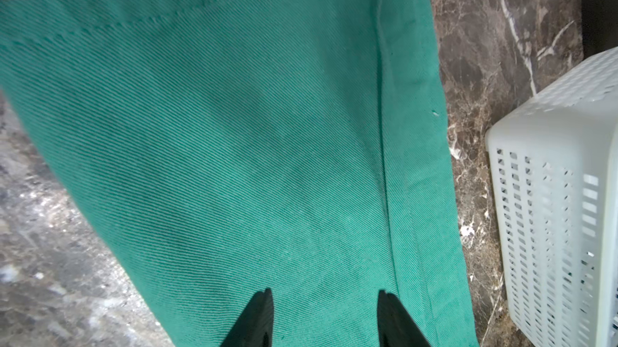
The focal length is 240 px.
**Question:** Along the gripper's own up/down axis, how far is the cloth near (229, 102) from the gripper's pointing line?
**Answer:** 2.4 inches up.

**Question:** how far ahead of the gripper tips is the cloth along its axis
**Answer:** 2.7 inches.

**Question:** Is moving up or moving down in the wrist cam view what aims the gripper at the white plastic basket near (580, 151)?
**Answer:** Up.

**Question:** gripper has to go left to reach the white plastic basket?
**Answer:** No.

**Question:** Lateral offset, tool tip to the cloth?
**Answer:** 2.2 inches left.

**Question:** Approach-axis distance from fingertips to the white plastic basket, please.
**Answer:** 3.3 inches.

